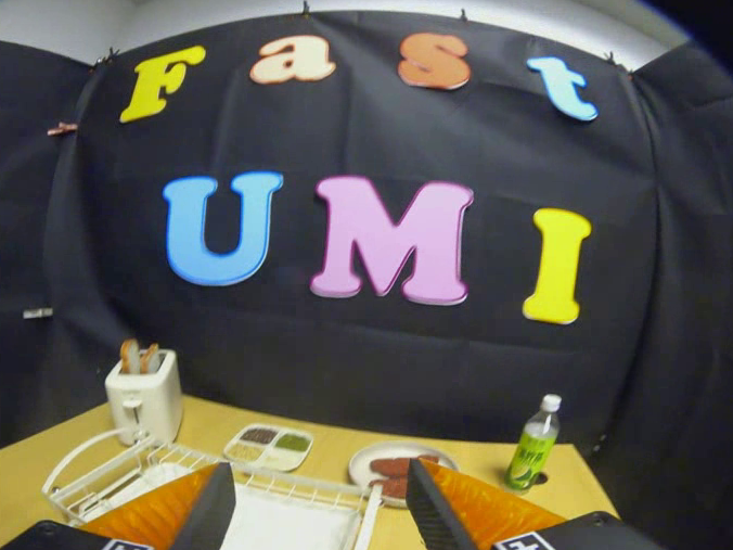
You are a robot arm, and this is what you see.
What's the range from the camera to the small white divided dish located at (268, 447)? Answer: 56.5cm
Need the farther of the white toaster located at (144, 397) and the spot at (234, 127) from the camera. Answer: the spot at (234, 127)
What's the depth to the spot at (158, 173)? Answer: 78.5cm
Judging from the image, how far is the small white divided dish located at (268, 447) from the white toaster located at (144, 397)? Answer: 25.3cm
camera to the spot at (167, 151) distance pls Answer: 78.6cm
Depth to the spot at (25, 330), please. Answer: 65.0cm
